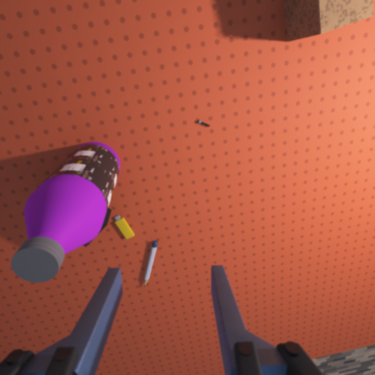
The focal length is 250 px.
- which is nearer, the bottle located at <66, 211> or the point at <70, 107>
= bottle located at <66, 211>
- which is nearer, the point at <217, 37> or the pencil located at <150, 261>
= point at <217, 37>
- which is nearer, the box located at <323, 16> or the bolt located at <204, 123>
= box
